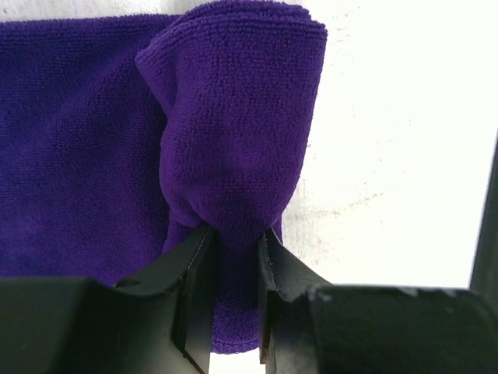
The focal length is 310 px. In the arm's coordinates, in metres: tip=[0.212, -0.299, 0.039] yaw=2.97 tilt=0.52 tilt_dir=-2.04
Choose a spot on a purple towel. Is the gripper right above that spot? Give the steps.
Purple towel: at (233, 117)
Going straight down, the gripper lands at: (237, 225)
Gap right in the image ≈ -0.003 m
Gap up in the image ≈ 0.054 m
Image right, in the arm's axes = (cos(yaw), sin(yaw)) = (cos(2.97), sin(2.97)) = (-0.985, 0.171)
Image up, in the arm's axes = (-sin(yaw), cos(yaw)) = (-0.171, -0.985)
Move = gap right × image right + gap up × image up = -0.003 × (-0.985, 0.171) + 0.054 × (-0.171, -0.985) = (-0.006, -0.054) m
Goal = tip + move = (0.212, -0.299) + (-0.006, -0.054) = (0.206, -0.353) m
Distance to move = √((-0.006)² + (-0.054)²) = 0.054 m
Lined up (within 0.02 m)? 0.054 ≥ 0.02, so no
